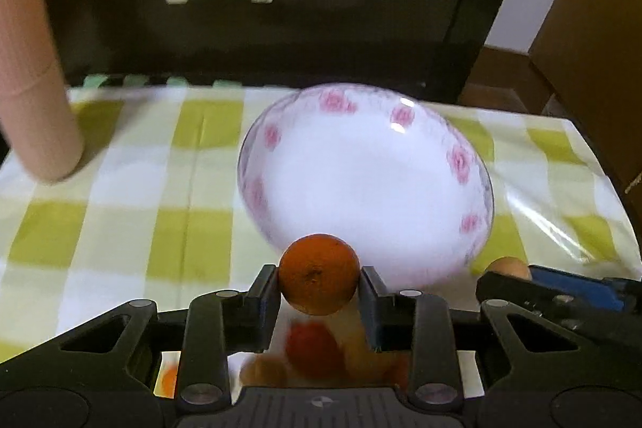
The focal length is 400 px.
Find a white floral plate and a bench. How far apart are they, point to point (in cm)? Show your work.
White floral plate: at (474, 165), depth ~ 29.5 cm
Bench: at (108, 207), depth ~ 26.3 cm
Offset in the image plane ~ 27.7 cm
Depth offset = 29.5 - 26.3 = 3.2 cm
Total distance = sqrt(offset in the image plane**2 + depth offset**2) = sqrt(27.7**2 + 3.2**2) = 27.9 cm
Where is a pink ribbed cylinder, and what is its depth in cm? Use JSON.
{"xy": [9, 53], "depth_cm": 17.6}
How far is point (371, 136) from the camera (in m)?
0.33
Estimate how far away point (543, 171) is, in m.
0.34
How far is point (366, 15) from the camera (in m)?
0.35
